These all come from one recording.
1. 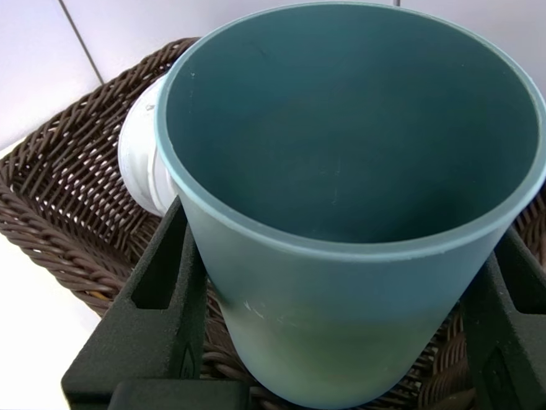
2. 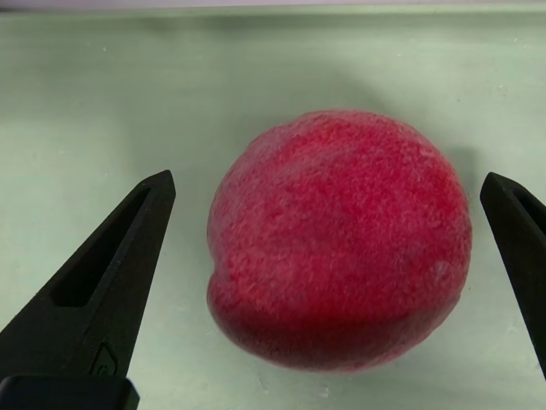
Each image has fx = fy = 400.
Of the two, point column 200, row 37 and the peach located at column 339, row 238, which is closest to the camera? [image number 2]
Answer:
peach located at column 339, row 238
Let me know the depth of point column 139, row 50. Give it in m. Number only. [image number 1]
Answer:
0.428
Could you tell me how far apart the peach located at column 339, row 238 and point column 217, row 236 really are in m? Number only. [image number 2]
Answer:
0.027
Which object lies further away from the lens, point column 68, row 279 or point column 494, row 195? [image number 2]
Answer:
point column 494, row 195
